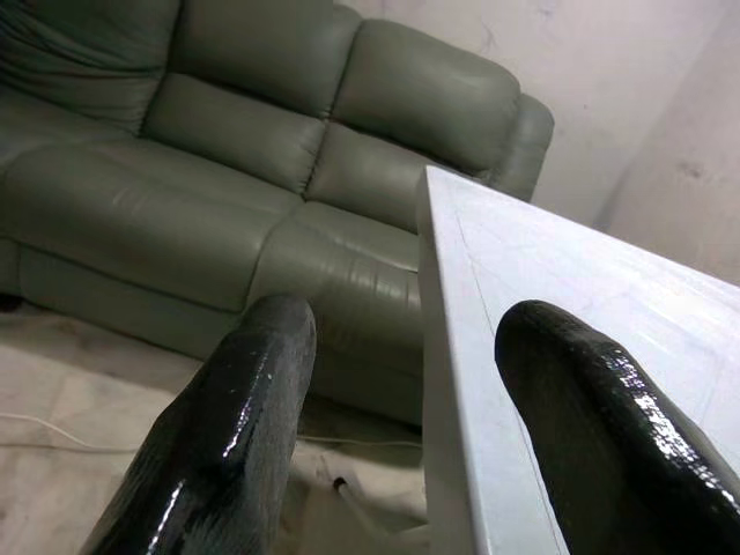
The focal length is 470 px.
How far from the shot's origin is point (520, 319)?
0.312 ft

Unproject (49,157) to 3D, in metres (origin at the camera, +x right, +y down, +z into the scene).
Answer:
(-0.643, -0.234, 0.917)

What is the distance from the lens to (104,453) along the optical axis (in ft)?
2.91

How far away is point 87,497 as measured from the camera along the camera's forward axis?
0.83m

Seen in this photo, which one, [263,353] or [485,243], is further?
[485,243]

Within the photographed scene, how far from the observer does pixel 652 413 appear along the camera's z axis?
2.45 inches

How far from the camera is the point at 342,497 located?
0.97 m

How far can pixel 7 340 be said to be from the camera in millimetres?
1004

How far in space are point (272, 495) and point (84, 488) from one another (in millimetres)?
983

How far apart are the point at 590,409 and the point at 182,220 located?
0.95 metres

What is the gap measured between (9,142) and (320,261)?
645mm

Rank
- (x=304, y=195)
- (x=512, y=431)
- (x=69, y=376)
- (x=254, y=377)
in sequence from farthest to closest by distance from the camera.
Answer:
(x=304, y=195), (x=69, y=376), (x=512, y=431), (x=254, y=377)

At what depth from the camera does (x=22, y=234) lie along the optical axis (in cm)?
91.2

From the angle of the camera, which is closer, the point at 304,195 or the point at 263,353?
the point at 263,353

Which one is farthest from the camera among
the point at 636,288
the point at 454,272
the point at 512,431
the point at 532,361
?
the point at 636,288

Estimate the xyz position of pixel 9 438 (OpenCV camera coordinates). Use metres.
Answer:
(-0.672, 0.298, 0.856)

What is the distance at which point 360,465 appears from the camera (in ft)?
3.47

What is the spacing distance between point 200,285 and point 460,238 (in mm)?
613

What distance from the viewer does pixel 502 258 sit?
0.50 meters

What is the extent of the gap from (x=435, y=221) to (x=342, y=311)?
455 millimetres

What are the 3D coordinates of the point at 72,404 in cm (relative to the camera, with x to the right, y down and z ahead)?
(-61.1, 25.7, 93.7)

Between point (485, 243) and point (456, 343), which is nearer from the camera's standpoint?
point (456, 343)

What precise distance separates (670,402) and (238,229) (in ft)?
3.08
